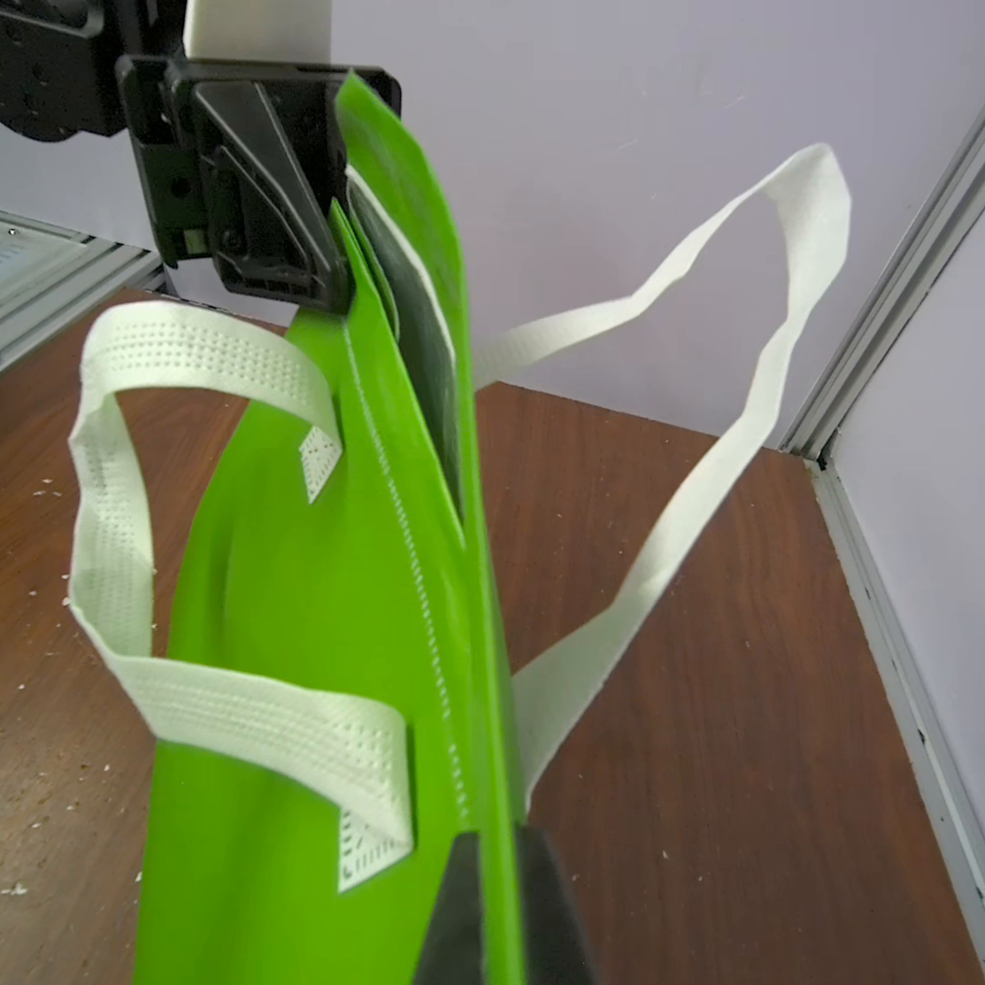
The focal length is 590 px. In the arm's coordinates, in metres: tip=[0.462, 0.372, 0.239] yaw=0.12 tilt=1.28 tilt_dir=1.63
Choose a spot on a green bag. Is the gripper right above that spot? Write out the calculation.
Green bag: at (357, 907)
Going straight down, the gripper lands at: (473, 865)
Error right in the image ≈ -0.017 m
Error up in the image ≈ 0.003 m
Image right, in the arm's axes = (cos(yaw), sin(yaw)) = (cos(0.12), sin(0.12)) = (0.993, 0.120)
Image up, in the arm's axes = (-sin(yaw), cos(yaw)) = (-0.120, 0.993)
Move = error right × image right + error up × image up = -0.017 × (0.993, 0.120) + 0.003 × (-0.120, 0.993) = (-0.017, 0.001) m
New position = tip + move = (0.462, 0.372) + (-0.017, 0.001) = (0.445, 0.373) m
Distance to move = √((-0.017)² + 0.001²) = 0.017 m
Lined up (within 0.02 m)? 0.017 < 0.02, so yes
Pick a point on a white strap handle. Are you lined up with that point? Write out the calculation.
White strap handle: at (327, 737)
Going straight down, the gripper lands at: (473, 865)
Error right in the image ≈ -0.027 m
Error up in the image ≈ 0.025 m
Image right, in the arm's axes = (cos(yaw), sin(yaw)) = (cos(0.12), sin(0.12)) = (0.993, 0.120)
Image up, in the arm's axes = (-sin(yaw), cos(yaw)) = (-0.120, 0.993)
Move = error right × image right + error up × image up = -0.027 × (0.993, 0.120) + 0.025 × (-0.120, 0.993) = (-0.030, 0.022) m
New position = tip + move = (0.462, 0.372) + (-0.030, 0.022) = (0.432, 0.394) m
Distance to move = √((-0.030)² + 0.022²) = 0.037 m
Lined up (within 0.02 m)? 0.037 ≥ 0.02, so no
